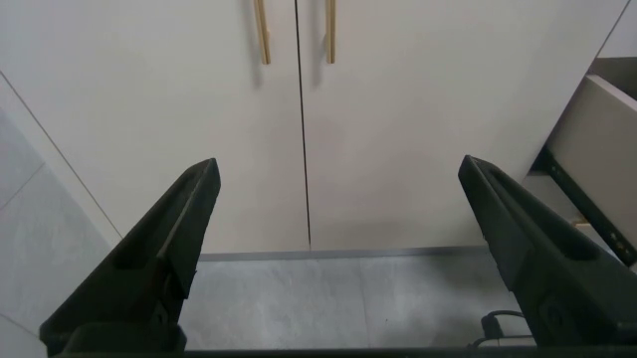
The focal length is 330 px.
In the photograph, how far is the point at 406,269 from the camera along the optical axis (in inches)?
29.40

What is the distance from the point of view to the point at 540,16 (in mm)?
366

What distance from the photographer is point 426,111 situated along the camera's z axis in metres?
0.446

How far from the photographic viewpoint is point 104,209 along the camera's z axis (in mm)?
568

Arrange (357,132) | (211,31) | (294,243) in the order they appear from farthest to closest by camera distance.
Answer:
(294,243), (357,132), (211,31)

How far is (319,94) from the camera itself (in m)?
0.422

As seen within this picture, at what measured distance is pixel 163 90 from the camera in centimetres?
41.6

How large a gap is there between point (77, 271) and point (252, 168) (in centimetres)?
36.0

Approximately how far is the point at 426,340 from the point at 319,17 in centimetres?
62.8

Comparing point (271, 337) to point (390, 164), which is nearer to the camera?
point (390, 164)

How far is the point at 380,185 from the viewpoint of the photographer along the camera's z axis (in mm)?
540

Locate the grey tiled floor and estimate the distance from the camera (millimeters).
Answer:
(328, 297), 708 millimeters

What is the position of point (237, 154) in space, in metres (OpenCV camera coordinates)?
(-0.120, -0.041, 0.489)

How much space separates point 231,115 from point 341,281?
1.499 feet

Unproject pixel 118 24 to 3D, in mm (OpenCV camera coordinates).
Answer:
(-221, -176, 360)

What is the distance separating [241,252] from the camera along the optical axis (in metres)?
0.661

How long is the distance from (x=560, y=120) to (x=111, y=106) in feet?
2.197

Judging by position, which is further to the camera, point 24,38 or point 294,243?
point 294,243
